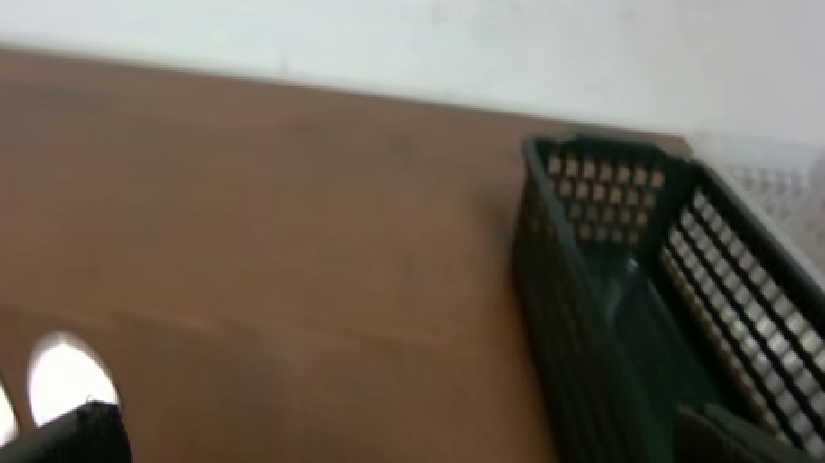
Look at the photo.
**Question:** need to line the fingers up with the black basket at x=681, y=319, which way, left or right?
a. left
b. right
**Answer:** b.

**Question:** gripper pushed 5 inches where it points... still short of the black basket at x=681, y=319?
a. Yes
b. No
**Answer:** a.

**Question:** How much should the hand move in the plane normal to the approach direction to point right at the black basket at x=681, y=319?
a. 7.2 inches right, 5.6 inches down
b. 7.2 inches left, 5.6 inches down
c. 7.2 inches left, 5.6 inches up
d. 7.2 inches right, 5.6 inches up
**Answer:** a.

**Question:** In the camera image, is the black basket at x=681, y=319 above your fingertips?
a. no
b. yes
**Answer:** b.

